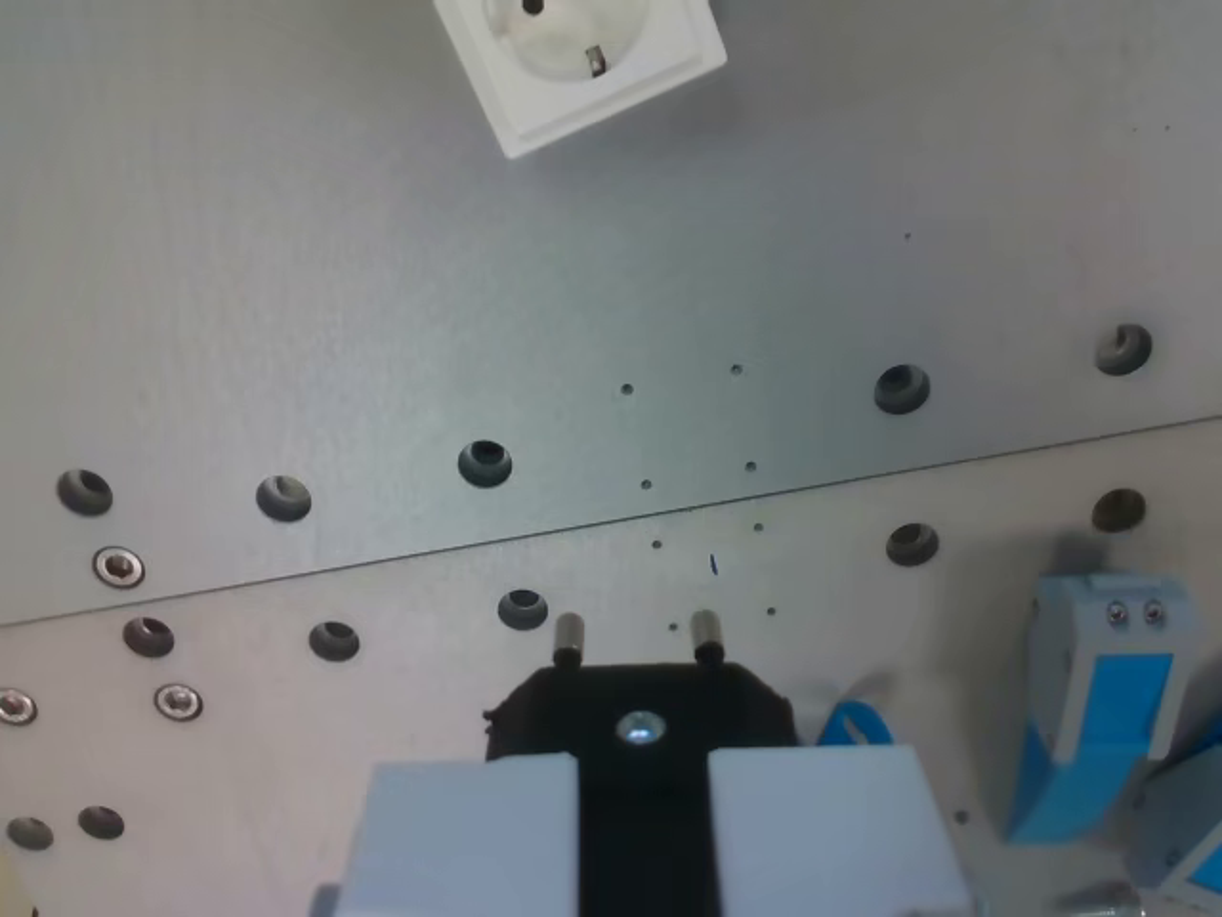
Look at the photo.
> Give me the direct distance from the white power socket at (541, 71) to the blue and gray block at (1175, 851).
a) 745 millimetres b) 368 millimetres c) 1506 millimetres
b
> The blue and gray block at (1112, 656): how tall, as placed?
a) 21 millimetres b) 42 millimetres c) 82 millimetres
b
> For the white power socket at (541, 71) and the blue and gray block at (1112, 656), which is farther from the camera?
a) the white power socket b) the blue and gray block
b
